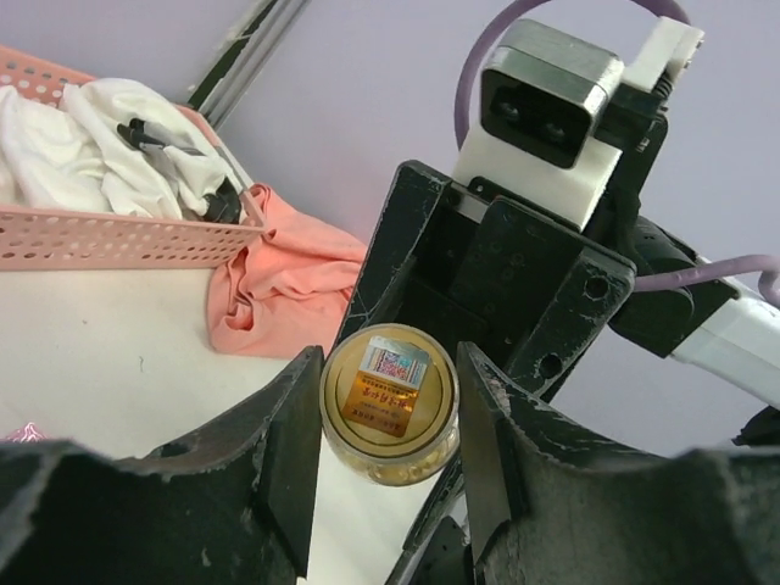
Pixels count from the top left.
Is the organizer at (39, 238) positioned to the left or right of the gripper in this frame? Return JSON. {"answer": "left"}
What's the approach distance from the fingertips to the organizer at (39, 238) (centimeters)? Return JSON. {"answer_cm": 19.7}
